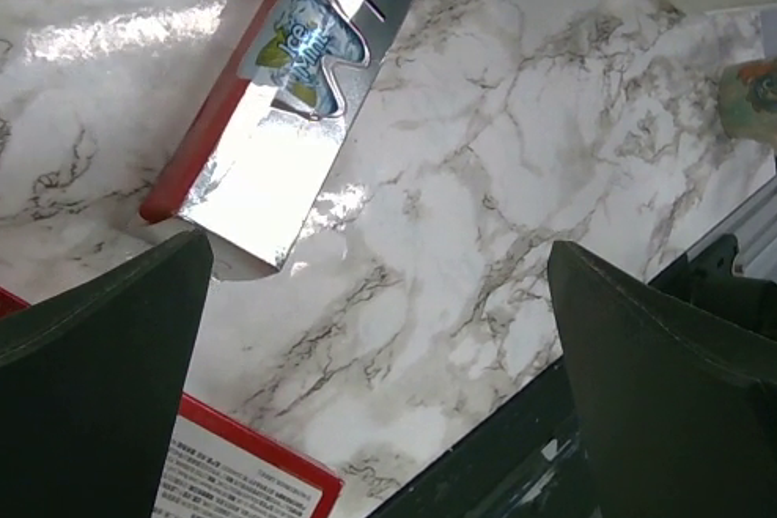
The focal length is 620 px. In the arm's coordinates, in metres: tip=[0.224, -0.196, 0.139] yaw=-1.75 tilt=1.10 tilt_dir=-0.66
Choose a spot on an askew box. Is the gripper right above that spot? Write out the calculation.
Askew box: pixel (233, 488)
Where the gripper would land: (220, 238)
Gap right in the picture ≈ 0.007 m
Gap up in the picture ≈ -0.088 m
Picture right, in the arm's axes = (cos(yaw), sin(yaw)) = (cos(-1.75), sin(-1.75)) = (-0.178, -0.984)
Picture up, in the arm's axes = (-sin(yaw), cos(yaw)) = (0.984, -0.178)
Move = gap right × picture right + gap up × picture up = 0.007 × (-0.178, -0.984) + (-0.088) × (0.984, -0.178) = (-0.088, 0.009) m
Target = tip + move = (0.224, -0.196) + (-0.088, 0.009) = (0.136, -0.187) m
Distance to move = √((-0.088)² + 0.009²) = 0.088 m
Lined up (within 0.02 m)? 0.088 ≥ 0.02, so no
